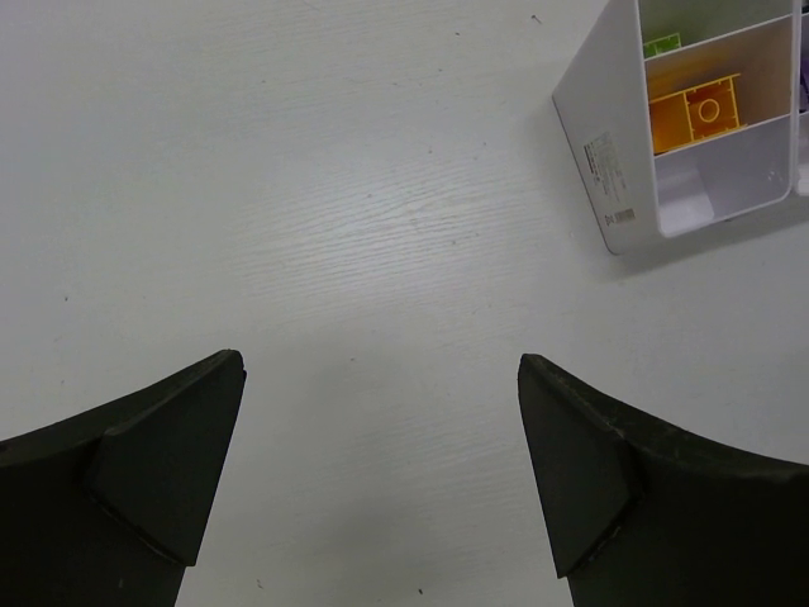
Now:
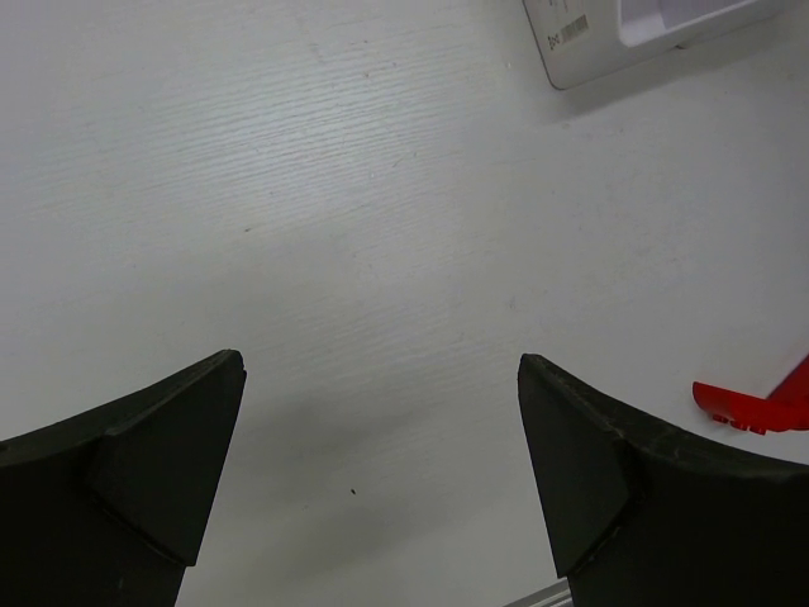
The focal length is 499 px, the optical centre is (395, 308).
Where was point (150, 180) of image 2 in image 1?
[283, 318]
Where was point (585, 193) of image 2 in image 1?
[640, 341]
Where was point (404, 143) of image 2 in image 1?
[482, 296]
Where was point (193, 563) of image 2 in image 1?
on the gripper
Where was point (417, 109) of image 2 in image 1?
[493, 269]
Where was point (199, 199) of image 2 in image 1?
[318, 334]
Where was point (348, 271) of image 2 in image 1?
[430, 398]
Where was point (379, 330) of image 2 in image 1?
[453, 449]
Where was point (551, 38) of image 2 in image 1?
[607, 217]
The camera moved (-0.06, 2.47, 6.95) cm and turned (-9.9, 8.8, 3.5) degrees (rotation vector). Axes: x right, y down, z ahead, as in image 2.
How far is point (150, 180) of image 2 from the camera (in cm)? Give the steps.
In image 1: (283, 318)
Lens distortion: small
With the camera's turn undone = (283, 318) rotated by (9.9, -8.8, -3.5) degrees = (195, 239)
Shift in y = 239 - 180 = 59 px
Pixels from centre = 239 - 308 = -69 px
Depth = (focal length * move down - pixels from centre * move ahead) / shift = (499 * 2.47 - (-69) * 6.95) / 59 = (1232.53 - (-479.55)) / 59 = 1712.08 / 59 = 29.0 cm
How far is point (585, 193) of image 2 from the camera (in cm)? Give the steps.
In image 1: (640, 341)
Lens distortion: small
With the camera's turn undone = (640, 341) rotated by (9.9, -8.8, -3.5) degrees = (551, 243)
Shift in y = 243 - 193 = 50 px
Pixels from centre = 243 - 308 = -65 px
Depth = (focal length * move down - pixels from centre * move ahead) / shift = (499 * 2.47 - (-65) * 6.95) / 50 = (1232.53 - (-451.75)) / 50 = 1684.28 / 50 = 33.7 cm
